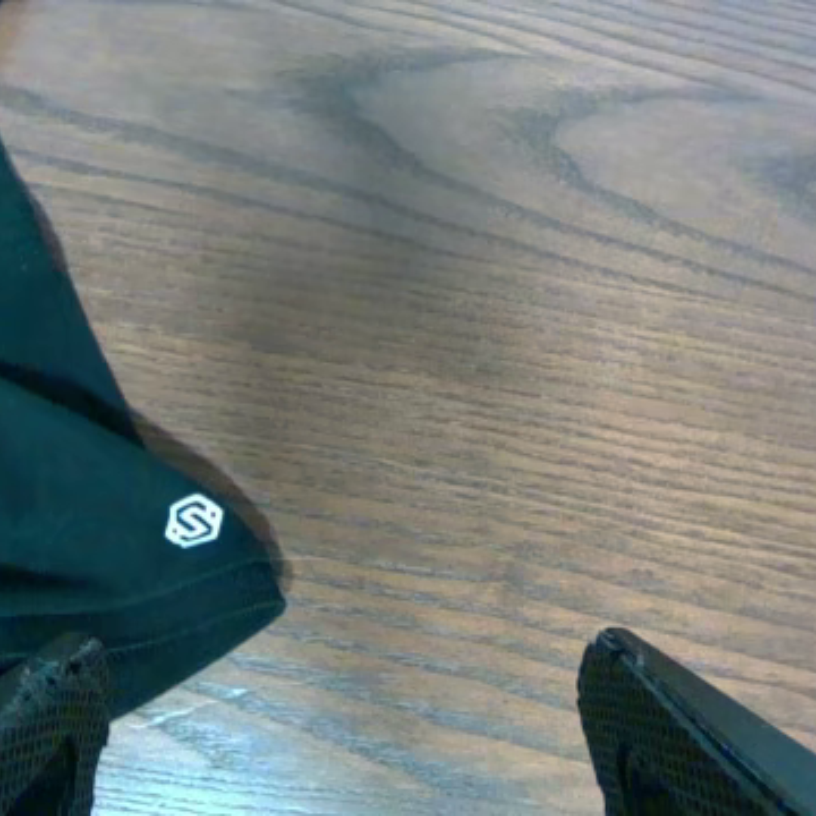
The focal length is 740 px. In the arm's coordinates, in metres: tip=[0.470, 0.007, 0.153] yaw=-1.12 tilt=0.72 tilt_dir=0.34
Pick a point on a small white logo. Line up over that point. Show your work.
Small white logo: pixel (193, 524)
Where the gripper would land: (295, 630)
Gap right in the image: about -0.034 m
Gap up in the image: about 0.033 m
Image right, in the arm's axes = (cos(yaw), sin(yaw)) = (cos(-1.12), sin(-1.12)) = (0.436, -0.900)
Image up, in the arm's axes = (-sin(yaw), cos(yaw)) = (0.900, 0.436)
Move = gap right * image right + gap up * image up = -0.034 * (0.436, -0.900) + 0.033 * (0.900, 0.436) = (0.015, 0.045) m
Target = tip + move = (0.470, 0.007) + (0.015, 0.045) = (0.485, 0.052) m
Distance to move = sqrt(0.015^2 + 0.045^2) = 0.047 m
Already lined up (within 0.02 m)? 0.047 >= 0.02, so no
